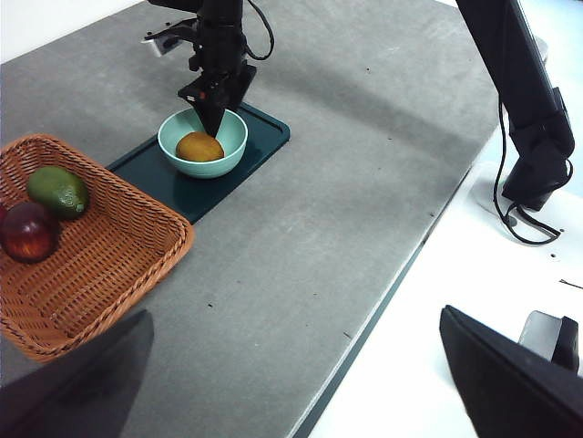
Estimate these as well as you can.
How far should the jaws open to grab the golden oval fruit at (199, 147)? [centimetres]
5.9 cm.
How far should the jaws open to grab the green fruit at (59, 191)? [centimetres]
4.9 cm.
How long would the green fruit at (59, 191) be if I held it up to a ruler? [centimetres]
7.6 cm.
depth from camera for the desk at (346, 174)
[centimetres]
61.3 cm.
